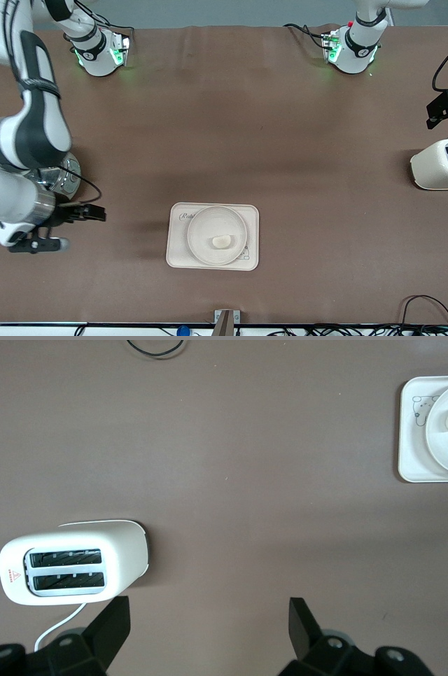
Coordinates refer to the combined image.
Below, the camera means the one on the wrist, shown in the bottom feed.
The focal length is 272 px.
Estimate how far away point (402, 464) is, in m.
0.586
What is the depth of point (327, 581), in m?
0.616
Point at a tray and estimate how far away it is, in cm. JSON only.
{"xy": [412, 438], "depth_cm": 58.2}
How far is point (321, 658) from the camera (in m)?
0.096
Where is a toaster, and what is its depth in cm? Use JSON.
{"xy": [73, 572], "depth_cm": 48.4}
